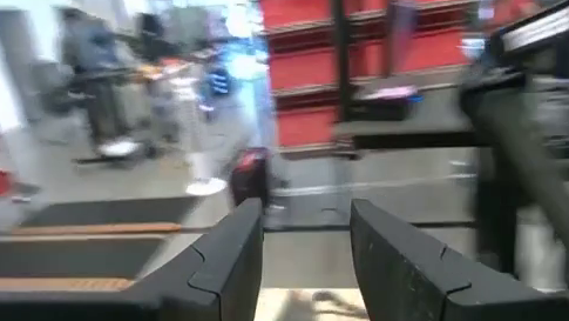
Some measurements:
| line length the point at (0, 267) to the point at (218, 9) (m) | 3.77 |
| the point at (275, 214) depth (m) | 2.39 |
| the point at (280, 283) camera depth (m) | 1.87 |
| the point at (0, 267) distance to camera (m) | 2.32 |
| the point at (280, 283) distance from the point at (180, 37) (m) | 3.87 |
